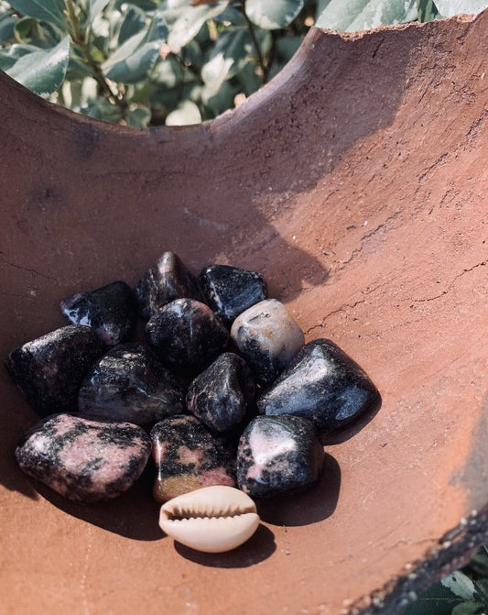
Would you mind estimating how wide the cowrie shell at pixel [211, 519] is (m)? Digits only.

0.013

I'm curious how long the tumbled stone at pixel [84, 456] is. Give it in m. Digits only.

0.028

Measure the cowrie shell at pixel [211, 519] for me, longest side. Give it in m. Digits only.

0.020

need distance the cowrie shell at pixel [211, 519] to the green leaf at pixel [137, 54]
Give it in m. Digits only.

0.168

